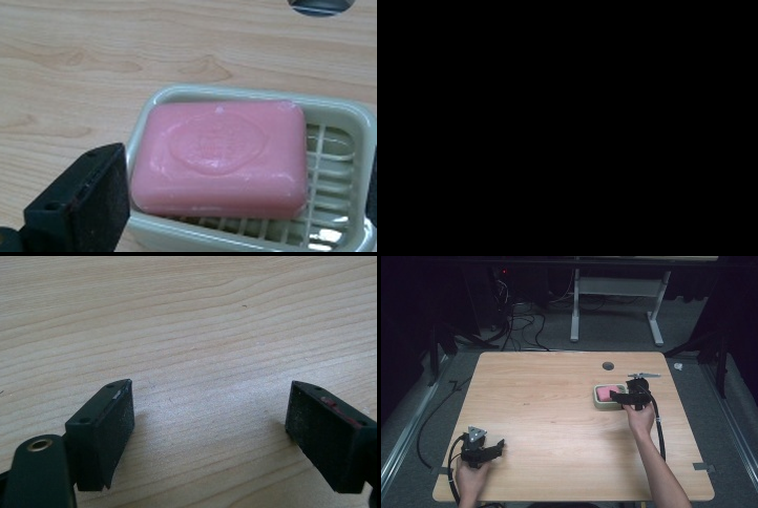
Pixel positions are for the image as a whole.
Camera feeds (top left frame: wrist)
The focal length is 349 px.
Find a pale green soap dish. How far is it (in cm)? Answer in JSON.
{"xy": [352, 131], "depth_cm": 17.1}
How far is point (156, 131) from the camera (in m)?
0.166
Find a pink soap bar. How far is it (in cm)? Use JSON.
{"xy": [222, 156], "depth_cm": 15.2}
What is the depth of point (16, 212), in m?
0.207
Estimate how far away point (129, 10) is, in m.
0.287
